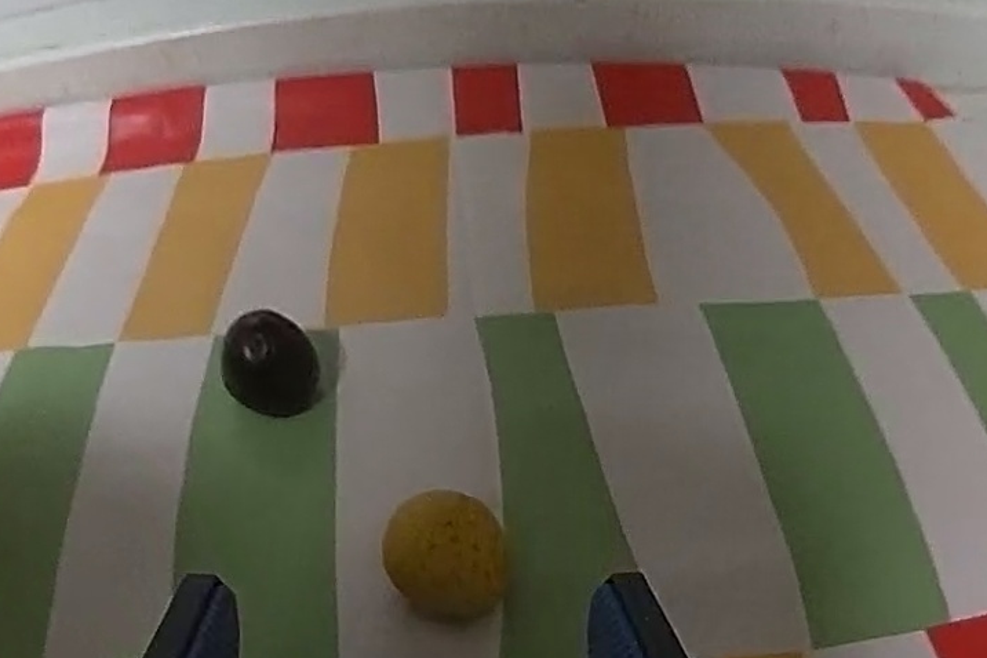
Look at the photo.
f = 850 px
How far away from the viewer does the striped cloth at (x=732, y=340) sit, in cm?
23.3 cm
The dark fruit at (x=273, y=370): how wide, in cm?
2.6 cm
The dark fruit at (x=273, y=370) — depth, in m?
0.216 m
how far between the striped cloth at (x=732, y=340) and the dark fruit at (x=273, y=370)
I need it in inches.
5.1 in
